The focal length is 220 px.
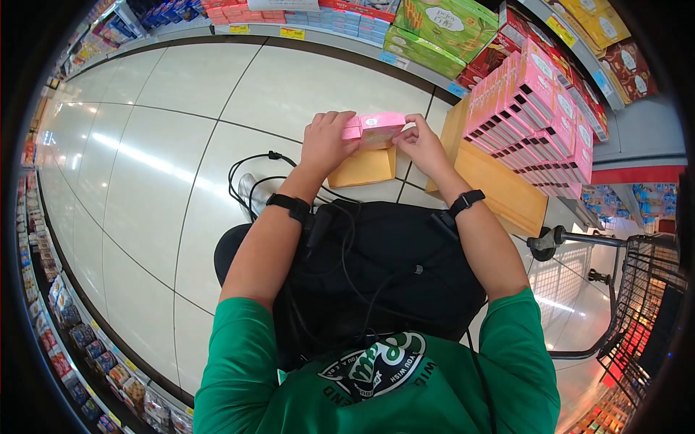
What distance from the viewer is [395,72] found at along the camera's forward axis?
540 mm

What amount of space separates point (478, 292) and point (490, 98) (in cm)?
40.5

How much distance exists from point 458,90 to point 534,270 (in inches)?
26.71

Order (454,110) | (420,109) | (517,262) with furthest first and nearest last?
(420,109), (454,110), (517,262)

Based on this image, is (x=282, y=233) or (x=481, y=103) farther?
(x=481, y=103)

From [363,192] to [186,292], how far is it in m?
0.69

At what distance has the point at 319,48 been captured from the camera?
515 millimetres

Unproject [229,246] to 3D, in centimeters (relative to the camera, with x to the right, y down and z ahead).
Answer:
(-23.6, 4.2, 37.1)

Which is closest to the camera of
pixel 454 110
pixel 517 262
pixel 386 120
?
pixel 517 262

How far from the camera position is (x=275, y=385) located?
0.23m

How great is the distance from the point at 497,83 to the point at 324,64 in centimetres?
48.1

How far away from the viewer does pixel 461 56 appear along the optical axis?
357mm

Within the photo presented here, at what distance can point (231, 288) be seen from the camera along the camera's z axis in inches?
10.93

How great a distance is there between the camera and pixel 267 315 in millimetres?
288

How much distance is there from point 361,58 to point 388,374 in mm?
752

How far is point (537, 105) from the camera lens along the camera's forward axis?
0.22 m

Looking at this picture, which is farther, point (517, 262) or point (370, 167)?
point (370, 167)

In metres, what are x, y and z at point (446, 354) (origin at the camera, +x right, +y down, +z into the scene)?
(0.154, 0.221, 0.307)

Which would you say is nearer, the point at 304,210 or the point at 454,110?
the point at 304,210

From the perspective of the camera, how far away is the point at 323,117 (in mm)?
389

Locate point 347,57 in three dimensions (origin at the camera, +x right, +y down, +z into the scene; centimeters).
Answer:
(-2.2, -49.6, 52.2)

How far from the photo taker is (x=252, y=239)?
0.31 meters

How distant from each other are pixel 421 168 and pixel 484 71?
312 mm
